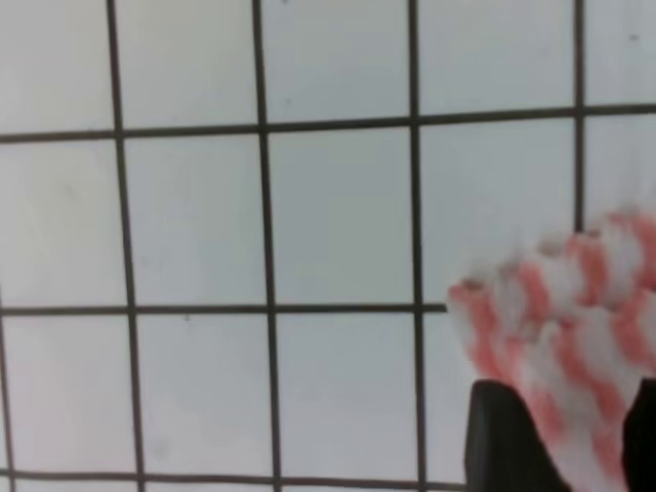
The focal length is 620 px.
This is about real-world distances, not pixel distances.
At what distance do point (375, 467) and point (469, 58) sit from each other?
112 mm

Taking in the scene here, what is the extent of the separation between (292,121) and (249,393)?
76mm

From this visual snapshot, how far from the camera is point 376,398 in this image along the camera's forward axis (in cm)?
17.1

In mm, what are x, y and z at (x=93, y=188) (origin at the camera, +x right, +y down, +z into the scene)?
(-62, -21, 173)

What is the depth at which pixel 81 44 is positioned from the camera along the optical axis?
0.169 meters

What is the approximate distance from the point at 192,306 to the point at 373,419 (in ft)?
0.195

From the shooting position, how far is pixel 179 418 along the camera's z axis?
0.584 ft

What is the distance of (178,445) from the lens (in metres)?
0.179

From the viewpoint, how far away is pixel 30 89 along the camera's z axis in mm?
173

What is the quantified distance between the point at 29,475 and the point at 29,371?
33 millimetres

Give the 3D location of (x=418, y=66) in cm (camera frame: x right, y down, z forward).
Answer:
(2.6, -5.1, 16.0)

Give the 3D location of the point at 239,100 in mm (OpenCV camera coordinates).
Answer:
(-21, -43, 166)

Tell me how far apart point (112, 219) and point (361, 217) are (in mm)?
69

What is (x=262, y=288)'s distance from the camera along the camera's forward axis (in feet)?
0.564

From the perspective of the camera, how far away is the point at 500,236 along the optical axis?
164mm

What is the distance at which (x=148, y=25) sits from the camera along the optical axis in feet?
0.544

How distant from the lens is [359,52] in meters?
0.160

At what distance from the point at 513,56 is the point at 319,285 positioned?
7.7 centimetres
